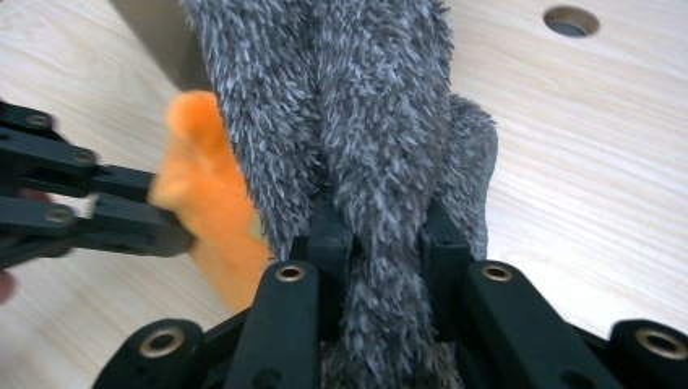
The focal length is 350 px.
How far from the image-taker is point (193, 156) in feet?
0.386

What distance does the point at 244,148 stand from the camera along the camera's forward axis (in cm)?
9.1

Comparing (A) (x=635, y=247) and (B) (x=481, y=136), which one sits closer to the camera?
(B) (x=481, y=136)

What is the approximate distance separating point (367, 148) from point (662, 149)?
0.282m

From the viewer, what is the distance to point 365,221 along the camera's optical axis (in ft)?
0.259

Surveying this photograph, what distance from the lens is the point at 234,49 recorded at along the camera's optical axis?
0.091 meters

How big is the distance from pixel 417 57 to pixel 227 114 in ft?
0.166

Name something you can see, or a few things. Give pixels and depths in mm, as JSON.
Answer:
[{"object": "grey fur", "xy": [365, 104], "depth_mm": 85}]

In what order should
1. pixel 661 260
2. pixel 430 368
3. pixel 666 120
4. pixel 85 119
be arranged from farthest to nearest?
pixel 85 119 → pixel 666 120 → pixel 661 260 → pixel 430 368

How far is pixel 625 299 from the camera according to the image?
0.202 metres

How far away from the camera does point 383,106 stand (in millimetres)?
84

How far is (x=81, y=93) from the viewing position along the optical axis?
311mm

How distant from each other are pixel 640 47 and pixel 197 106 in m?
0.374

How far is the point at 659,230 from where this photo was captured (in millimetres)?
222

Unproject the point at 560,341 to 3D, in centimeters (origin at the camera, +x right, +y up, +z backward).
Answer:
(3.2, -2.2, -5.2)

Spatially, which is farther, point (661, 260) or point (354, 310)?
point (661, 260)

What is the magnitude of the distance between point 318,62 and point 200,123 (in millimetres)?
50

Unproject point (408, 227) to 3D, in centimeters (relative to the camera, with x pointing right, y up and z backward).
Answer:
(1.4, -0.7, -7.8)
